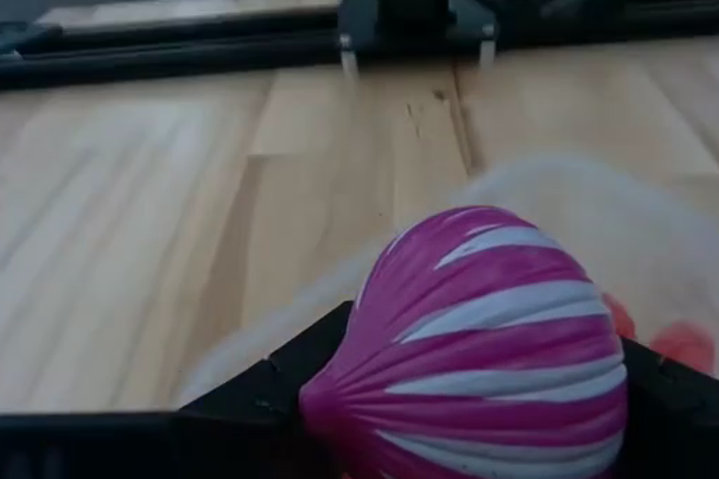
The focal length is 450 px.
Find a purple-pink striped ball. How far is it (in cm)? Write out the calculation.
Location: (467, 357)
Edges: (336, 350), (622, 350)
Size in pixels = 622 − 336 = 286 px
Real size ≈ 4.4 cm
Depth = focal length × real size ÷ size in pixels = 450 × 4.4 ÷ 286 = 6.9 cm
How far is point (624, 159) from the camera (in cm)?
26.5
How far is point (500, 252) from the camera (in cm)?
7.3
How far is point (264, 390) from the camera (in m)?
0.065
